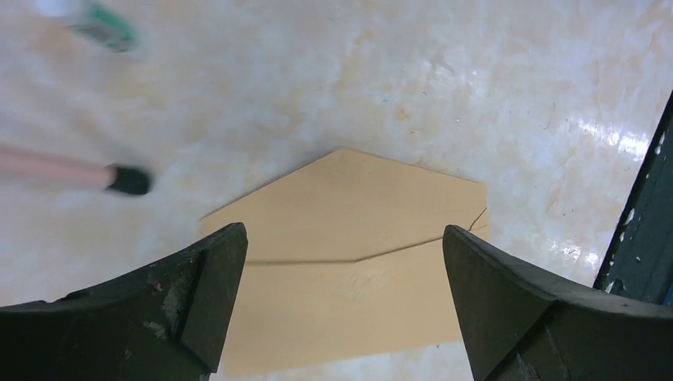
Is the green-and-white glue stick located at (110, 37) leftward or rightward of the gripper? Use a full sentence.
With respect to the fingers, the green-and-white glue stick located at (110, 37) is located on the left.
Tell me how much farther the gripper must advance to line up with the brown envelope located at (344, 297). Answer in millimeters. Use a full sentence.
The gripper's remaining advance to be level with the brown envelope located at (344, 297) is 28 mm.
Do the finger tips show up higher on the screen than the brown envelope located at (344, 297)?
Yes.
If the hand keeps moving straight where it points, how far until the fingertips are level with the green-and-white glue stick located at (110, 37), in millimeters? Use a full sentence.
The forward distance from the fingertips along the gripper's pointing direction to the green-and-white glue stick located at (110, 37) is 106 mm.
